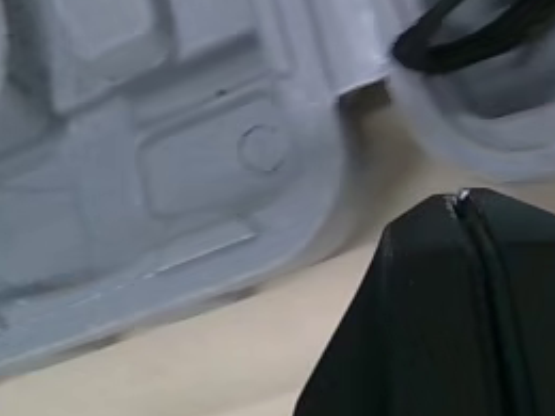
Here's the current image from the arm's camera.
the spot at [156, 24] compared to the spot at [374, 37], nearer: The spot at [374, 37]
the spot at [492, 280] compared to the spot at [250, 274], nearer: The spot at [492, 280]
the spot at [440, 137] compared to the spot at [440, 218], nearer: The spot at [440, 218]
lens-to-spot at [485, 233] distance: 0.08 metres
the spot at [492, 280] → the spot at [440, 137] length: 0.04 metres
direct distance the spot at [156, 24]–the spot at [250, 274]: 0.05 metres
